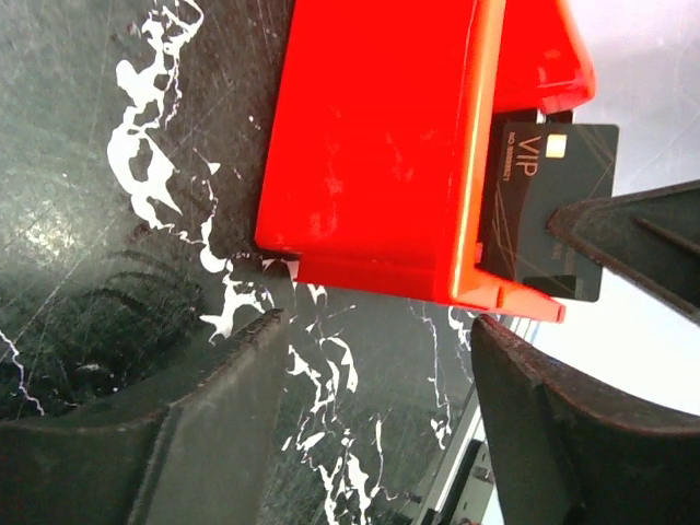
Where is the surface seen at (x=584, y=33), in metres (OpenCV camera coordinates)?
(0.150, -0.146, 0.290)

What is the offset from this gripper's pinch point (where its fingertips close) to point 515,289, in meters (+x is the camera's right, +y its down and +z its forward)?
(0.048, -0.010, 0.009)

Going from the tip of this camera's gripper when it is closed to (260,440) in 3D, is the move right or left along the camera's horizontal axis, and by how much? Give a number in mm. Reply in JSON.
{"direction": "left", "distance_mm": 31}

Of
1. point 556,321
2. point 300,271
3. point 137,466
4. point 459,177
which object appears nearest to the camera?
point 137,466

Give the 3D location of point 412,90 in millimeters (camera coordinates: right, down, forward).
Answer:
(18, -48, 130)

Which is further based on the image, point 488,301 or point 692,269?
point 692,269

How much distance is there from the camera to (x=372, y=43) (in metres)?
0.141

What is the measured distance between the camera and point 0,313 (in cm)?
10.8

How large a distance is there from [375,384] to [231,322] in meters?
0.103

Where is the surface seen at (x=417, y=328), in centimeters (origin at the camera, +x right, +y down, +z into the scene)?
(3.9, 3.8, 26.7)

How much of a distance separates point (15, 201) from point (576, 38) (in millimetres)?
202

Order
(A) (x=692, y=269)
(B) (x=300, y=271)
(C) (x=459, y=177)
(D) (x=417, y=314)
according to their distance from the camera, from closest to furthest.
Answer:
1. (C) (x=459, y=177)
2. (B) (x=300, y=271)
3. (A) (x=692, y=269)
4. (D) (x=417, y=314)

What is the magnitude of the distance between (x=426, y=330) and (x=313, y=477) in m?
0.108

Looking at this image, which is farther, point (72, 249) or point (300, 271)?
point (300, 271)

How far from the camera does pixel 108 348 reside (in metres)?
0.127

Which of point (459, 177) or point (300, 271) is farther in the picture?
point (300, 271)

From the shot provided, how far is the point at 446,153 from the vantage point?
0.121 meters

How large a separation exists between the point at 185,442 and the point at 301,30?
0.137m

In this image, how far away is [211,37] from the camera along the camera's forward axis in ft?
0.467

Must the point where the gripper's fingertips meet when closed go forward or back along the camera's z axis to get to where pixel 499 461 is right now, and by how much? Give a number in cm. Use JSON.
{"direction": "back", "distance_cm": 3.7}

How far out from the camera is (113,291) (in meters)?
0.127

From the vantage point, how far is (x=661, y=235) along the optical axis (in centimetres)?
19.0

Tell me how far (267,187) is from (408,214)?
0.184ft

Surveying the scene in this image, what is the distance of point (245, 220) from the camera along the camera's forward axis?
160mm

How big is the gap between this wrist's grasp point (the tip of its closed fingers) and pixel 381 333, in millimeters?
89

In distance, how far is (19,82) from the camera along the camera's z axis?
10.6 centimetres

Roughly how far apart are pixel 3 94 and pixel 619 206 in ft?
0.710
